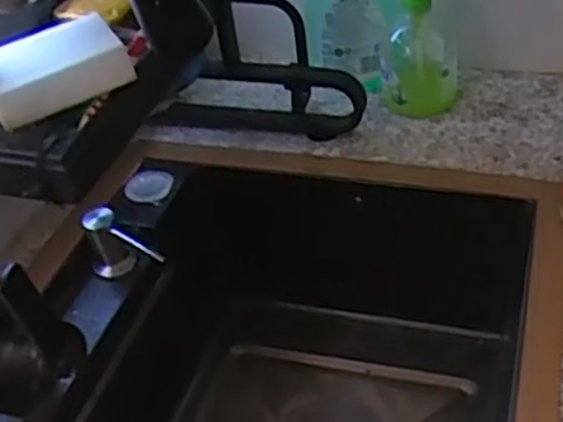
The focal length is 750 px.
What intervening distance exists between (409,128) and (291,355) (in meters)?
0.29

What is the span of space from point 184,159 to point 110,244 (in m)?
0.15

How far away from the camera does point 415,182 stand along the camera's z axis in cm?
74.7

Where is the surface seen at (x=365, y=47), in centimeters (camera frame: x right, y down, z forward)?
(9.5, -18.7, 85.1)

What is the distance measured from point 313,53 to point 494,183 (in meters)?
0.28

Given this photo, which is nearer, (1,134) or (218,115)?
(1,134)

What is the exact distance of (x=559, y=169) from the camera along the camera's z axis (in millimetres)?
735

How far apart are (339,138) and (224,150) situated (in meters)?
0.13

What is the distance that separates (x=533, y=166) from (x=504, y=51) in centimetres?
39.7

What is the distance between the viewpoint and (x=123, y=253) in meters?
0.74

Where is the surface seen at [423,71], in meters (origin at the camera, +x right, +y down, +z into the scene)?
(0.163, -0.161, 0.851)

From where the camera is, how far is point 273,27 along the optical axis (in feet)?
2.78

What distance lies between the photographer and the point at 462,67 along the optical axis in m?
0.88

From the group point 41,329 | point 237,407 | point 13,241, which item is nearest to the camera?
point 41,329

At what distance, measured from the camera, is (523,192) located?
2.365ft

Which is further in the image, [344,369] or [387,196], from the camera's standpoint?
[344,369]

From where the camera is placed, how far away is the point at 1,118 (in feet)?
1.88

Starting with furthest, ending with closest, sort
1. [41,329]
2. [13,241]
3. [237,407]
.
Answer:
[237,407] → [13,241] → [41,329]

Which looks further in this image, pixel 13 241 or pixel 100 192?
pixel 100 192

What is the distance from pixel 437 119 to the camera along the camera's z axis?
82.5cm

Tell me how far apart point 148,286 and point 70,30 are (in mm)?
263

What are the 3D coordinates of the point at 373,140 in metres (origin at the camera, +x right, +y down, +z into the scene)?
(0.100, -0.076, 0.812)

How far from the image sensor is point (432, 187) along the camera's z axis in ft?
2.43
